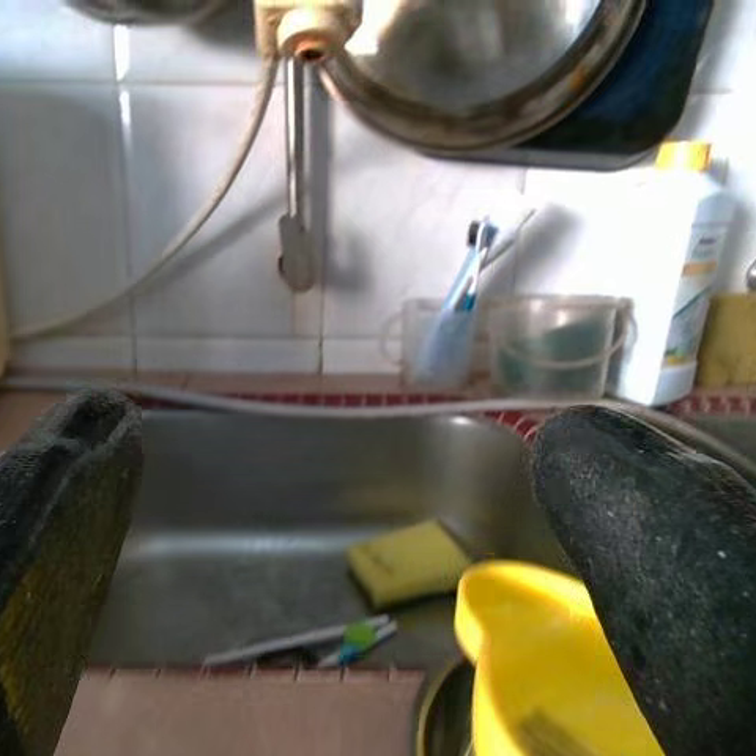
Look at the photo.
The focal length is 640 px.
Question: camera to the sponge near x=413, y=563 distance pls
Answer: The sponge near x=413, y=563 sits about 56.5 centimeters away.

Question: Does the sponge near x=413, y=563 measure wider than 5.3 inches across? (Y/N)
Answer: N

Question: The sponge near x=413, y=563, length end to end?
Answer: It's 9.8 centimeters long.

